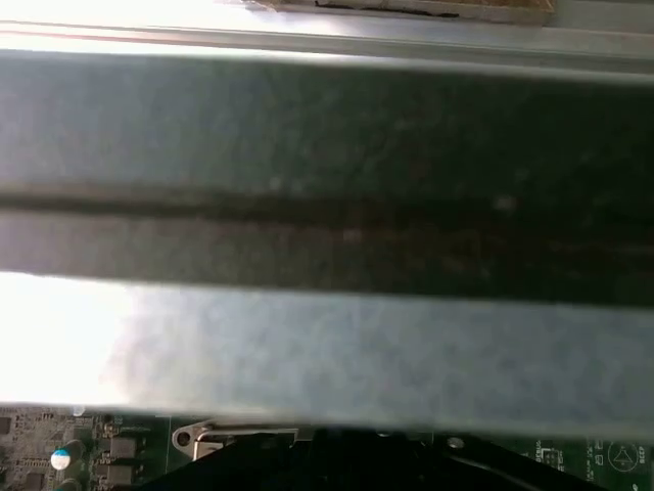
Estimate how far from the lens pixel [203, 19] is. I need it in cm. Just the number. 20.8
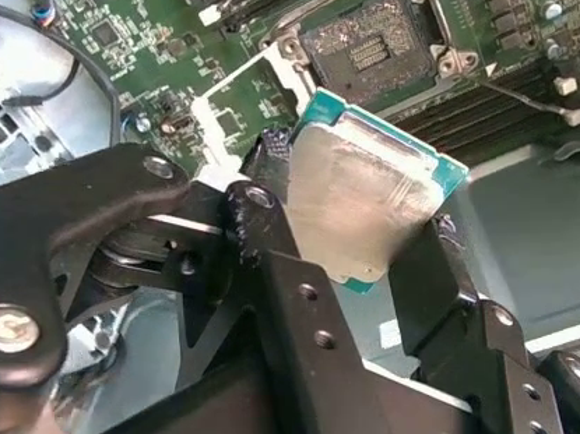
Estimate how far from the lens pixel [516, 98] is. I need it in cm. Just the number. 30.5
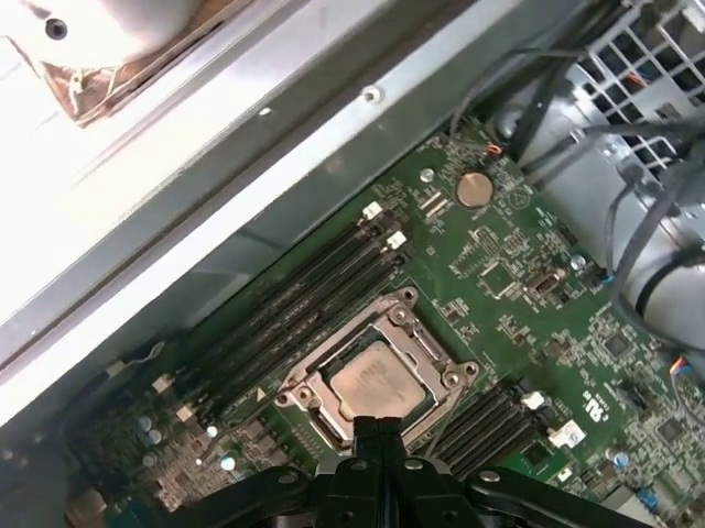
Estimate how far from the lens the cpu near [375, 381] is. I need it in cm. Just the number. 24.2
